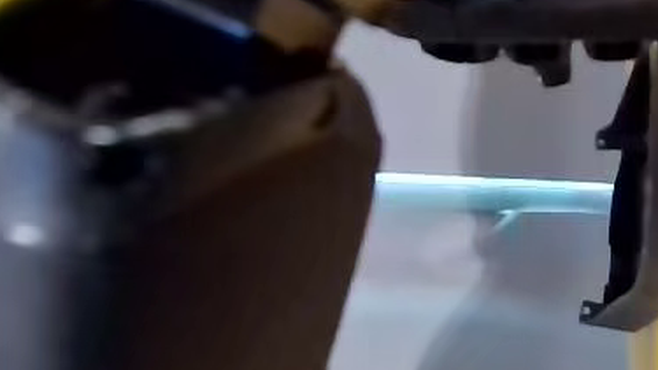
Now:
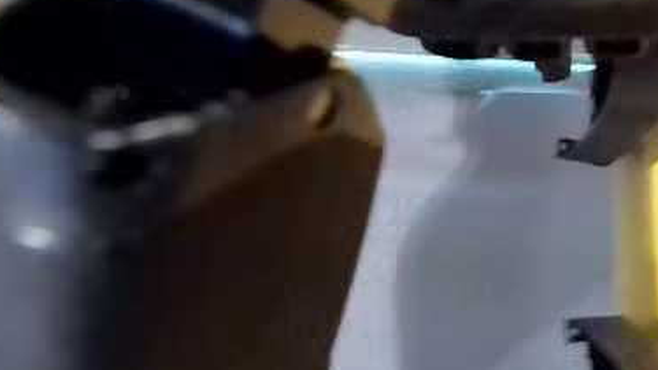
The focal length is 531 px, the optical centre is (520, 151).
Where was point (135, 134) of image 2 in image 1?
on the gripper
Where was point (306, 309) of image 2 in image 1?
on the gripper
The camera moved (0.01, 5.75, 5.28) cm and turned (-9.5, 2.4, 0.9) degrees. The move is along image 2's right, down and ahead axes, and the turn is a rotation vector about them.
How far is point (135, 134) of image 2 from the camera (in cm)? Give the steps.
Same point in image 1: it moves with the camera, so can't triangulate
Depth ≈ 4.5 cm
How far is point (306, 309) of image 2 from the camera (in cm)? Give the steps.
Same point in image 1: it moves with the camera, so can't triangulate
Depth ≈ 7.4 cm
